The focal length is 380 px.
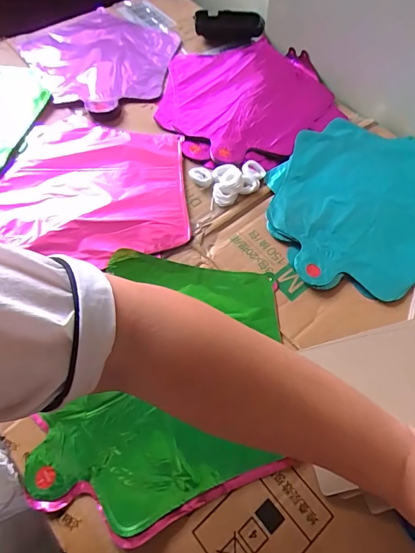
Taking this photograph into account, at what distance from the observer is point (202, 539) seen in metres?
0.292

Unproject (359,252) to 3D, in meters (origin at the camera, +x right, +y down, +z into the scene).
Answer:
(0.166, -0.026, 0.409)

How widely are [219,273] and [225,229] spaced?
6.0cm

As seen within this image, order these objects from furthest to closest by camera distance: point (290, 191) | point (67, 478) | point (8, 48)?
point (8, 48)
point (290, 191)
point (67, 478)

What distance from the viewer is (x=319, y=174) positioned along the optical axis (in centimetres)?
46.4

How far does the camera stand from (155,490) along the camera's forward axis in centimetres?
30.5

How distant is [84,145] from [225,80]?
0.768ft

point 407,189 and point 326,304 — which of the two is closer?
point 326,304

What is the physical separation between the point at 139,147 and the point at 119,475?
0.365m

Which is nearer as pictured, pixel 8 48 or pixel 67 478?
pixel 67 478

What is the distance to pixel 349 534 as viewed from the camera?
29.2 centimetres

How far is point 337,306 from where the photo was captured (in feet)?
1.248

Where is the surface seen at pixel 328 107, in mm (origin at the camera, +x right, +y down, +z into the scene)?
(178, -248, 542)

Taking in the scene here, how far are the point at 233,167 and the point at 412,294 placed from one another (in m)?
0.242

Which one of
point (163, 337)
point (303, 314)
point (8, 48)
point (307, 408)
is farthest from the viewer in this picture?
point (8, 48)

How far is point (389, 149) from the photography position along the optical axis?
1.641ft

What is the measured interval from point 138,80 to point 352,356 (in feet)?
1.576

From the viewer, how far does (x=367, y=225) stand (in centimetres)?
42.9

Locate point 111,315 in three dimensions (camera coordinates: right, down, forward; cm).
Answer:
(-5.0, 2.1, 19.8)

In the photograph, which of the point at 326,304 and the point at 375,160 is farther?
the point at 375,160

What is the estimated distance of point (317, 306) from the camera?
0.379 m

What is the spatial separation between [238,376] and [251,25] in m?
0.619

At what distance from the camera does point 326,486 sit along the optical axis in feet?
0.999
